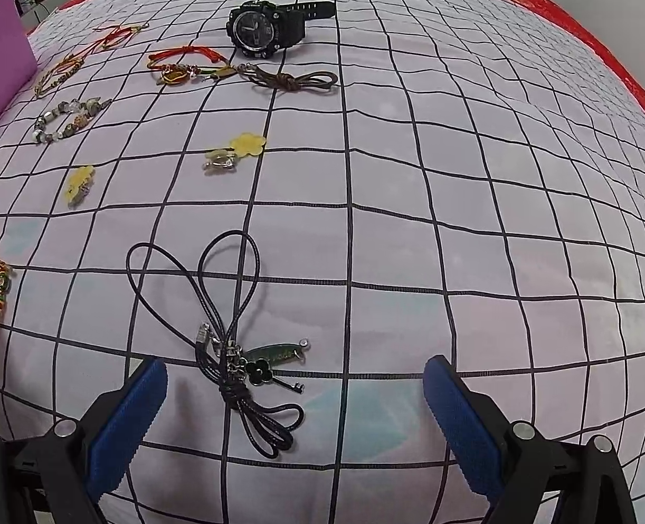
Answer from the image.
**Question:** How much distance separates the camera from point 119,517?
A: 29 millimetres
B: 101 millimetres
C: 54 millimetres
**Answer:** B

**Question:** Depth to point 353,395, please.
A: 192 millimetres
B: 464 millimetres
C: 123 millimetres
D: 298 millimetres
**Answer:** C

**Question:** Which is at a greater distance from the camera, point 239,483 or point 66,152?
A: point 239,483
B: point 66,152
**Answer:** B

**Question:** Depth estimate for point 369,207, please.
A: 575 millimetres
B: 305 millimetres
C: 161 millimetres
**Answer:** C

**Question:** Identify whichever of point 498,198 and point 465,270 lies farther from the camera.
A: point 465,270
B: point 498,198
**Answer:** B

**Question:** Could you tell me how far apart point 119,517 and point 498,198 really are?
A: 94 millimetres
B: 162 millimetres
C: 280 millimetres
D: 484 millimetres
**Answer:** C

